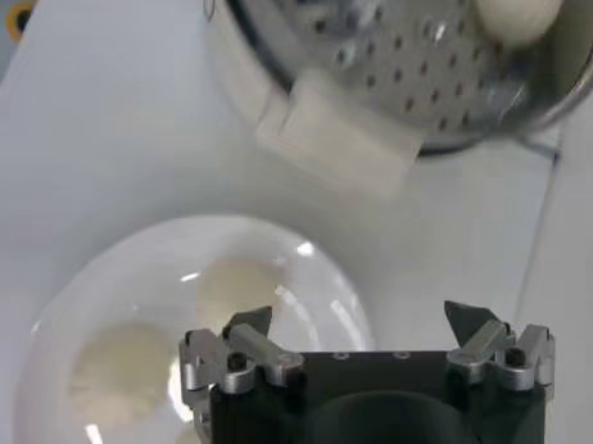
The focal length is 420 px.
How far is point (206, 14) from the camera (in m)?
0.40
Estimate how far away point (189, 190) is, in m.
0.40
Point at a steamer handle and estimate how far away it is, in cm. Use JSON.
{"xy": [339, 139], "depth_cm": 24.0}
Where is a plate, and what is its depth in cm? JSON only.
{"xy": [315, 281], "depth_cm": 42.1}
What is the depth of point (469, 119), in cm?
33.3
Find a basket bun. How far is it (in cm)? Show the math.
Pixel: (519, 1)
Edges: (478, 10), (558, 10)
Size in pixels = 558 - 478 = 80 px
Actual size ≈ 6.0 cm
Distance from the camera = focal length * actual size / size in pixels = 420 * 6.0 / 80 = 31.5 cm
